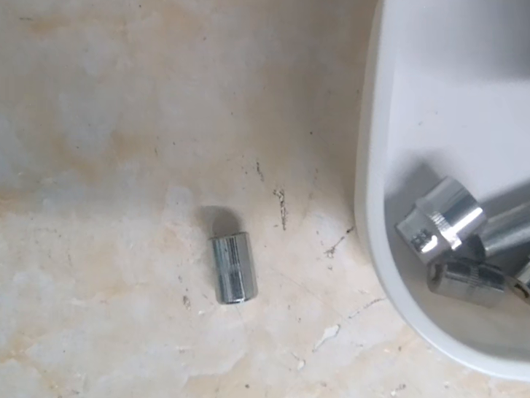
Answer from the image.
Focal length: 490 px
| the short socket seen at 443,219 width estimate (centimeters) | 3 |
